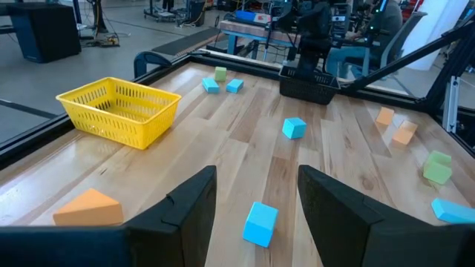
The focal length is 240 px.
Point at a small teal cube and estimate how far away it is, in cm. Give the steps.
Location: (261, 219)
Opposite edges: (254, 242), (267, 205)
Span in the image = sqrt((267 - 254)^2 + (242 - 205)^2) = 39 px
Actual span: about 4.2 cm
Depth = focal length * actual span / span in the image = 240 * 4.2 / 39 = 25.8 cm
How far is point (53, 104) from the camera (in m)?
2.27
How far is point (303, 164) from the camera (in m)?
0.40
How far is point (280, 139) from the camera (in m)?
0.46
